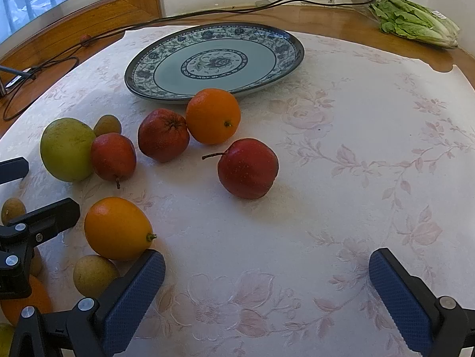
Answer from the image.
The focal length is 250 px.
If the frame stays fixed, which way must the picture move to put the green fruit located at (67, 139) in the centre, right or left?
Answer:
right
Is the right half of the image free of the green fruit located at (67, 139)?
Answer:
yes
